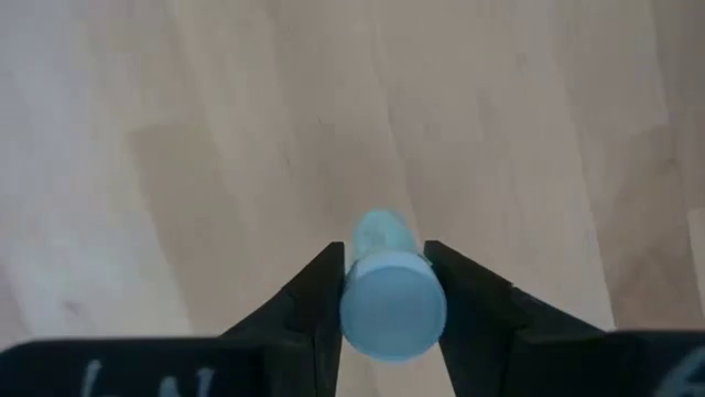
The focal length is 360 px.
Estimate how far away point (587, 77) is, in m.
0.186
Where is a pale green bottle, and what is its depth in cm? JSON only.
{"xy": [391, 303], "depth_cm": 8.3}
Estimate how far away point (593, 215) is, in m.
0.195
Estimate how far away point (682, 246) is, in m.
0.195
